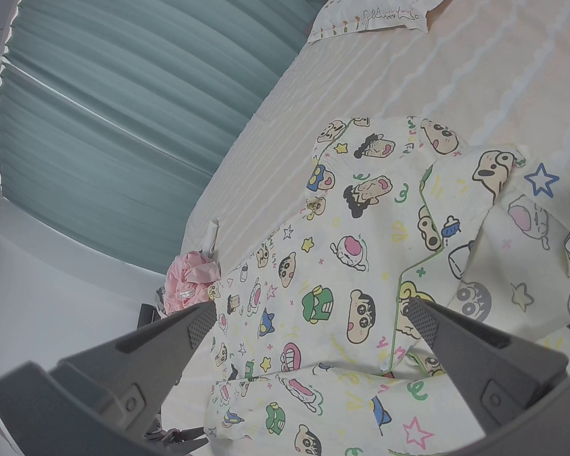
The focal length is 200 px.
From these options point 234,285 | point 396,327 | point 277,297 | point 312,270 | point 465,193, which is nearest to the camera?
point 465,193

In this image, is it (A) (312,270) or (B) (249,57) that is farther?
(B) (249,57)

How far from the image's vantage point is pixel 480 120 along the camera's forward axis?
128 millimetres

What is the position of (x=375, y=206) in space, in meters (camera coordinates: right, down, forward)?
(0.096, -0.021, 0.204)

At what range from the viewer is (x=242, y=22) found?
2.964 ft

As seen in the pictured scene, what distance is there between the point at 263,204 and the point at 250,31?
1300mm

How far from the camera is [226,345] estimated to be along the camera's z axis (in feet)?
1.291

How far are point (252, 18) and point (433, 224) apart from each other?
5.112ft

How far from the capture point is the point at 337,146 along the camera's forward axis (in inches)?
10.86

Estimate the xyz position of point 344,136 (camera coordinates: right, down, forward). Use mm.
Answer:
(89, -137, 278)

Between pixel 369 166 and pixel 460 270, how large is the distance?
0.158 m

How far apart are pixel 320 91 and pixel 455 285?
0.511 m

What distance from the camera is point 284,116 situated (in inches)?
23.72

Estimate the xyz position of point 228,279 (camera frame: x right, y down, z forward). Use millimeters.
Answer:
(-127, 116, 453)

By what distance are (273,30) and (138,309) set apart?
9.878 feet

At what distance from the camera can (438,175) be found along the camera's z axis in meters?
0.143

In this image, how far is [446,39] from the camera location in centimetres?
16.6

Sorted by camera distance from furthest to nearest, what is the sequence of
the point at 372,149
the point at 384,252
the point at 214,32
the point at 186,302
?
the point at 214,32 → the point at 186,302 → the point at 372,149 → the point at 384,252

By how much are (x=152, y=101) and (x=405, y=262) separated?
5.600 feet

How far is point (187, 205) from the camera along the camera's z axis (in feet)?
5.908

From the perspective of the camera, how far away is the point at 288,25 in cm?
96.3

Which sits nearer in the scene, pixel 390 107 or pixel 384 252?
pixel 384 252
